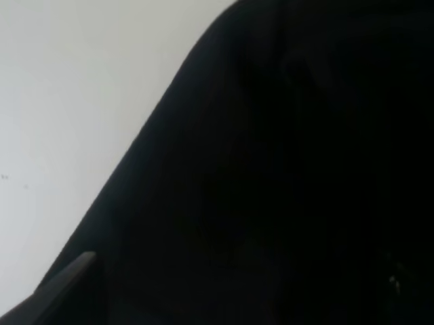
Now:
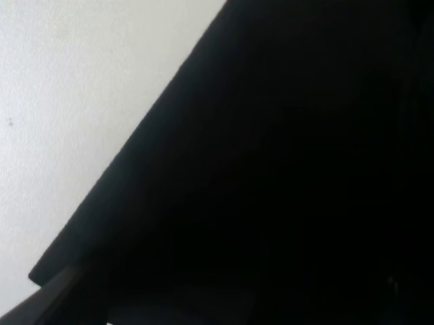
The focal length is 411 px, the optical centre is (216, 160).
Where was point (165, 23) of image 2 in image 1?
[130, 117]
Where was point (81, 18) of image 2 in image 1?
[77, 118]
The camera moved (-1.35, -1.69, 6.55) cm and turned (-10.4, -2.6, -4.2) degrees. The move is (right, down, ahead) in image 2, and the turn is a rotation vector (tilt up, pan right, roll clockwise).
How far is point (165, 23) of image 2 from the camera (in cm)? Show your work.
In image 1: (130, 117)
Lens distortion: small
Corrected for the turn = (130, 117) rotated by (10.4, 2.6, 4.2) degrees = (153, 34)
Disparity in x = 153 - 165 = -12 px
Pixels from centre = 153 - 216 = -63 px
Depth = (focal length · move right - pixels from centre · move ahead) / disparity = (411 · (-1.35) - (-63) · 6.55) / (-12) = (-554.85 - (-412.65)) / (-12) = -142.2 / (-12) = 11.8 cm
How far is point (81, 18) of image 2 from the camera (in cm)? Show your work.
In image 1: (77, 118)
Lens distortion: small
Corrected for the turn = (77, 118) rotated by (10.4, 2.6, 4.2) degrees = (99, 32)
Disparity in x = 99 - 81 = 18 px
Pixels from centre = 99 - 216 = -117 px
Depth = (focal length · move right - pixels from centre · move ahead) / disparity = (411 · (-1.35) - (-117) · 6.55) / 18 = (-554.85 - (-766.35)) / 18 = 211.5 / 18 = 11.8 cm
